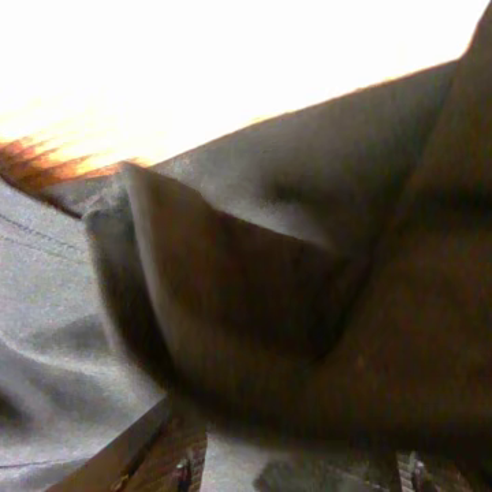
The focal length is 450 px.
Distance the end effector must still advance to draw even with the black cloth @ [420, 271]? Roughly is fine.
3 cm
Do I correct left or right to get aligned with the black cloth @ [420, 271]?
right
